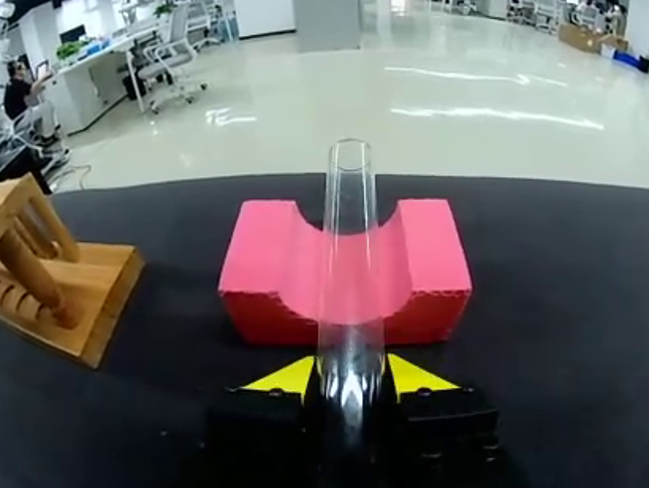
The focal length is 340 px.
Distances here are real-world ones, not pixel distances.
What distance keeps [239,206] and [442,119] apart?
2.085 m

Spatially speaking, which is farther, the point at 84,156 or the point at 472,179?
the point at 84,156

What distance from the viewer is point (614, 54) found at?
3.219 m

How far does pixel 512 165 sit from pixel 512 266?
1.747 m

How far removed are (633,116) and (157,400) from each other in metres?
3.851

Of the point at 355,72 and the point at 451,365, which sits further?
the point at 355,72

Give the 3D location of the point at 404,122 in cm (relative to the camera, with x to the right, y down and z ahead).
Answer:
(48.6, -75.7, 194.7)

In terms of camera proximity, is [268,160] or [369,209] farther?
[268,160]

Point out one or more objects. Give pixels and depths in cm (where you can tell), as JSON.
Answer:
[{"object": "pink block", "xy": [421, 274], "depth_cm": 9.8}, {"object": "clear glass test tube", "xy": [350, 265]}]

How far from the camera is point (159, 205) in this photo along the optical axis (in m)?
0.204

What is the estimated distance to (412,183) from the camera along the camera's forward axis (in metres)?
0.191

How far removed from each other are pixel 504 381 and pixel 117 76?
4355mm

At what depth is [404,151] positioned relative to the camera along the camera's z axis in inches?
67.72

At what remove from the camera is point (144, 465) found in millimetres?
93

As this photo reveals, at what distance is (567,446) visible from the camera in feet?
0.262

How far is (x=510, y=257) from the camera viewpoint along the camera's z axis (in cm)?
14.4

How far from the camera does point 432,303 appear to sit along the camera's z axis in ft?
0.323

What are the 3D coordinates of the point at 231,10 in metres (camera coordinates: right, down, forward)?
(-1.492, -3.456, 3.987)
